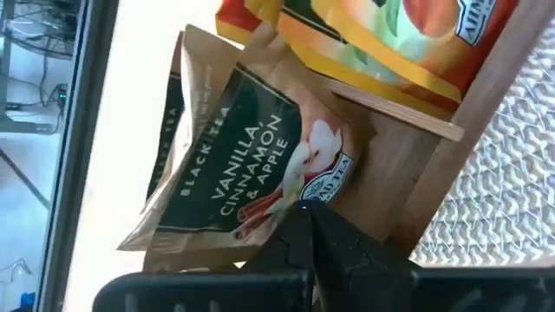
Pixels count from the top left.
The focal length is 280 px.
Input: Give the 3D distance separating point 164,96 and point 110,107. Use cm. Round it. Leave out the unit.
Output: 7
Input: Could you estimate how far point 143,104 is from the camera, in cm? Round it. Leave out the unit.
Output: 23
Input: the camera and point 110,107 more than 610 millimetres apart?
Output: Nope.
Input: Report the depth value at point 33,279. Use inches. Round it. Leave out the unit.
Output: 86
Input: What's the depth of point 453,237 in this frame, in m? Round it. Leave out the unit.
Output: 0.12
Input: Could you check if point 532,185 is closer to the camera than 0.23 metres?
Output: Yep.
